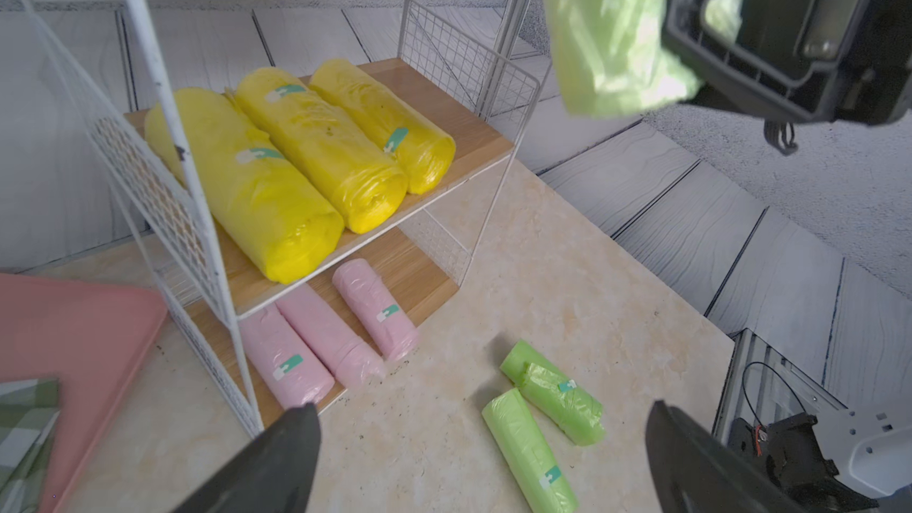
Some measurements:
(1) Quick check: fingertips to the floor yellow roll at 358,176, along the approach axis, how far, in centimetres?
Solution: 15.6 centimetres.
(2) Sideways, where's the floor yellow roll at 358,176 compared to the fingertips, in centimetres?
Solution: Left 7.4 centimetres.
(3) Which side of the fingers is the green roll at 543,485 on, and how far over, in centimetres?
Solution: Right 7.3 centimetres.
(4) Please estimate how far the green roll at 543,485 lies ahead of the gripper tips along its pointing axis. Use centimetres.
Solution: 15.2 centimetres.
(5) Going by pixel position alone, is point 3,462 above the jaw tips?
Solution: No.
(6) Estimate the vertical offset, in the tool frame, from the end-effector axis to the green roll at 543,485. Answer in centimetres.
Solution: Down 31.6 centimetres.
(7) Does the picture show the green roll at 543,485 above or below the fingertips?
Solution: Below.
